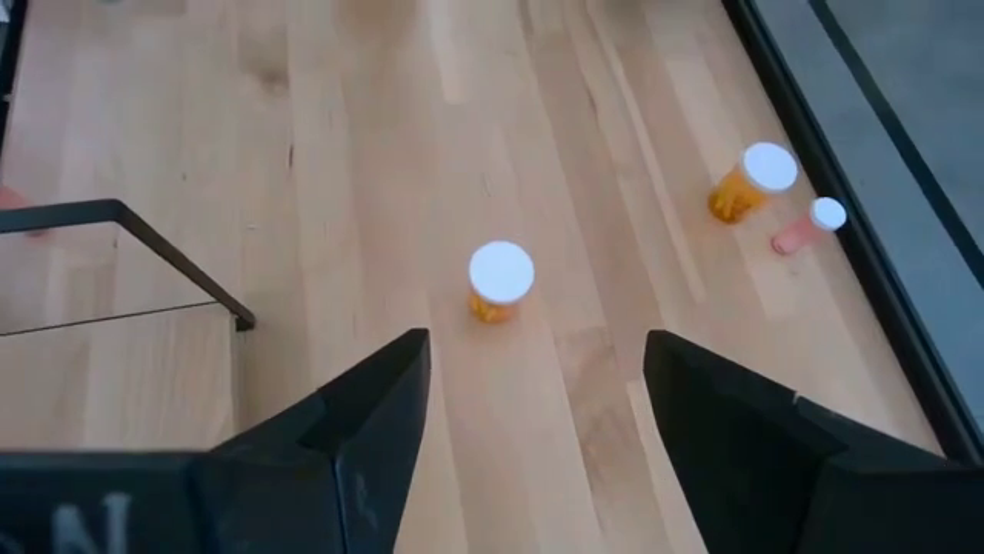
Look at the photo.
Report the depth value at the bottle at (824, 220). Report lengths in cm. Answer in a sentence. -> The z-distance from the camera to the bottle at (824, 220) is 39.4 centimetres.
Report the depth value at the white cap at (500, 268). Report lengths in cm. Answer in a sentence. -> The z-distance from the camera to the white cap at (500, 268) is 34.6 centimetres.
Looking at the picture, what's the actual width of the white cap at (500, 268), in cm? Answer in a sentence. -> The white cap at (500, 268) measures 4.5 centimetres across.
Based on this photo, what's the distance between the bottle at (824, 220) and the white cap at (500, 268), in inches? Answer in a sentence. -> The distance from the bottle at (824, 220) to the white cap at (500, 268) is 10.5 inches.
